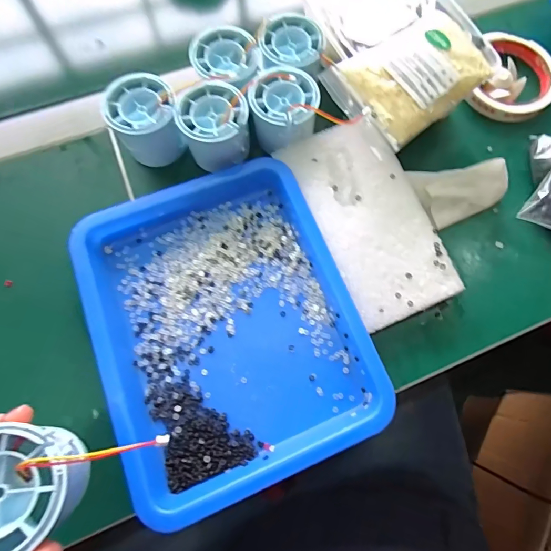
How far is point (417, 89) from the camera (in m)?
0.286
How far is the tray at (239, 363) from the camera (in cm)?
28.4
